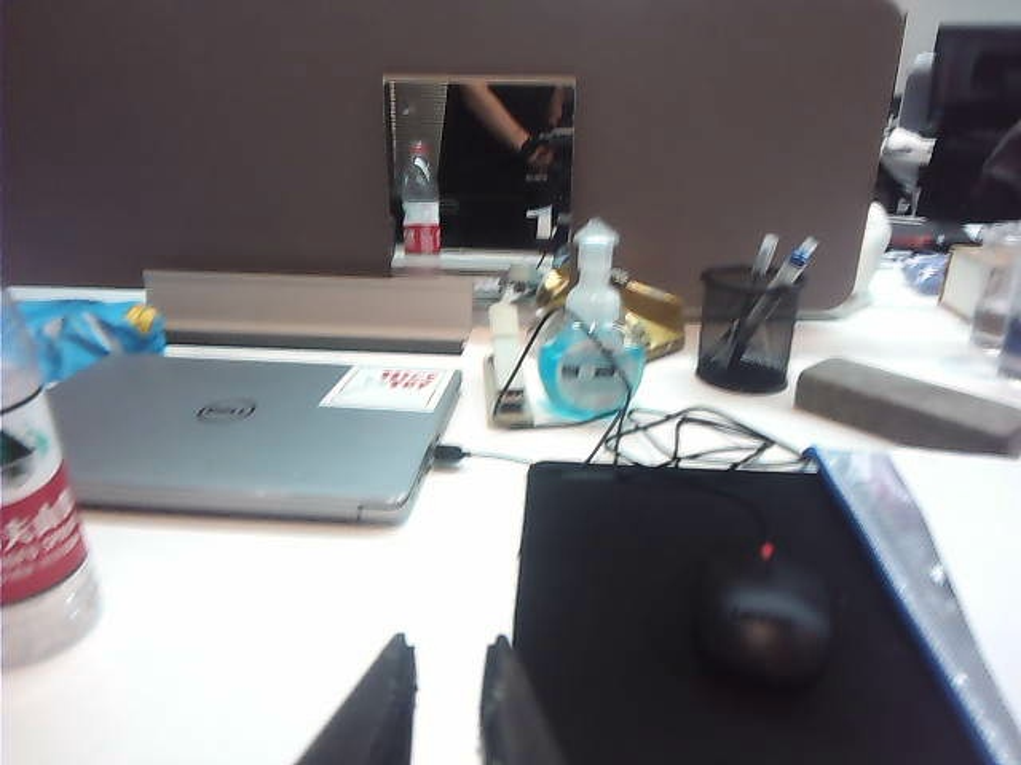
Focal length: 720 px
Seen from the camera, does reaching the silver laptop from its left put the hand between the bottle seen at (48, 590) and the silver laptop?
yes

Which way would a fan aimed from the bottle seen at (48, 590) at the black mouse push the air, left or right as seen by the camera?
right

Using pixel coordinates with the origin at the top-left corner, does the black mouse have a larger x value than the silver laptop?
yes

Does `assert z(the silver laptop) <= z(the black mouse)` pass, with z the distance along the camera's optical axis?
no

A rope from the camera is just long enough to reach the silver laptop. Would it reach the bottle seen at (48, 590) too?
yes

